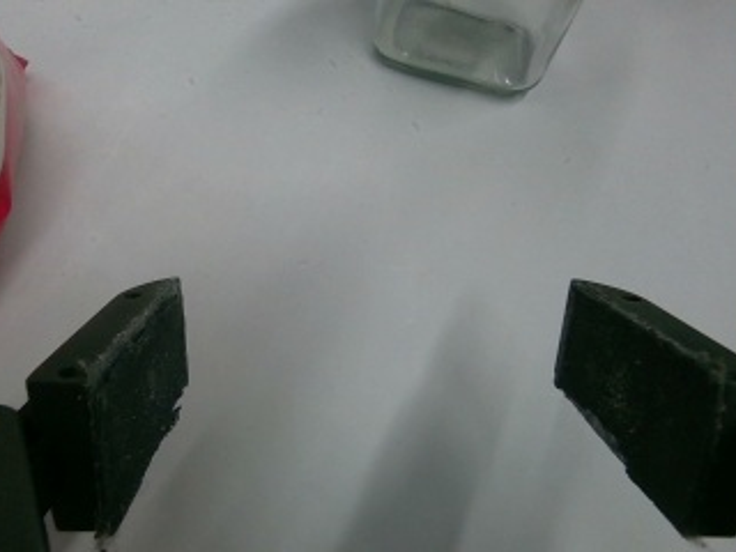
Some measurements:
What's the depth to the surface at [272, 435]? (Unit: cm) 11.9cm.
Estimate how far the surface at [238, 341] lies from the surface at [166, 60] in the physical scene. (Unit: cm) 12.6cm.
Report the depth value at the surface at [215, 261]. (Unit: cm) 14.2cm.
